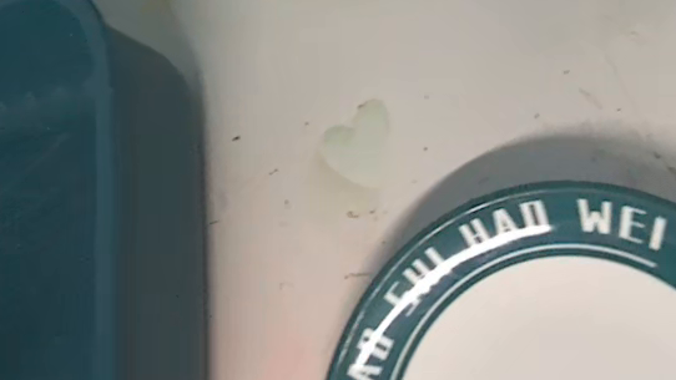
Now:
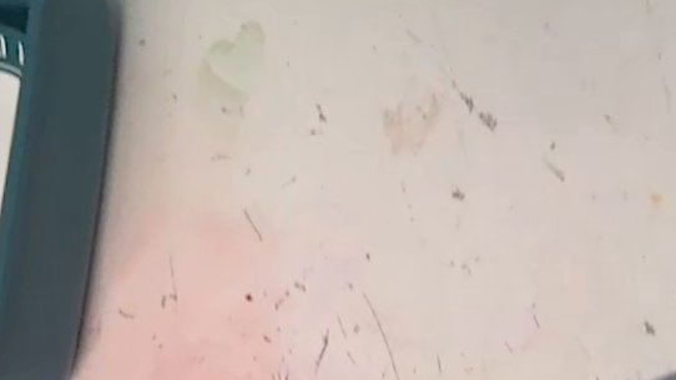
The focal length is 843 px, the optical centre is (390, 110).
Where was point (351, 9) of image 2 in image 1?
[498, 70]
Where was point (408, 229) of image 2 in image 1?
[624, 356]
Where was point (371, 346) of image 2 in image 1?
out of view
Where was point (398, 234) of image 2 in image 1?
[611, 364]
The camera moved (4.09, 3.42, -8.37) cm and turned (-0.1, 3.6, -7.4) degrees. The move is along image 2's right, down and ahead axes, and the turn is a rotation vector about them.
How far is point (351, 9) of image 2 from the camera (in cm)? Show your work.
Match in image 1: (498, 70)
Lens distortion: small
Without the rotation = (498, 70) rotated by (0.1, -3.6, 7.4) degrees = (449, 80)
Parallax in x = 449 − 351 = 98 px
Pixels from centre = 449 − 390 = 59 px
Depth = (focal length × move right − pixels from centre × move ahead) / parallax = (843 × 4.09 − 59 × (-8.37)) / 98 = (3447.87 − (-493.83)) / 98 = 3941.7 / 98 = 40.2 cm
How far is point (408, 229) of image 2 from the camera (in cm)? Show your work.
Match in image 1: (624, 356)
Lens distortion: small, but non-square pixels can throw off triangulation
Depth by eye ≈ 36.2 cm
